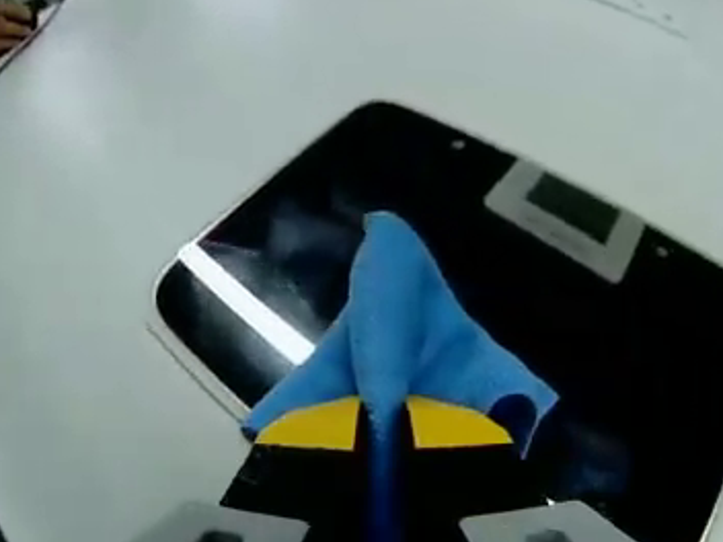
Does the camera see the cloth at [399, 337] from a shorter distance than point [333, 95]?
Yep.

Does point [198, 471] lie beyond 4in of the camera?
Yep.

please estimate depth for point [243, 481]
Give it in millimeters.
About 76mm.

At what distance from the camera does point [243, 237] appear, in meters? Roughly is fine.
About 0.17m.

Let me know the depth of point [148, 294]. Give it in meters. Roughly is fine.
About 0.17m.

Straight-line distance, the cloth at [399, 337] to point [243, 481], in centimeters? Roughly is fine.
About 6cm.

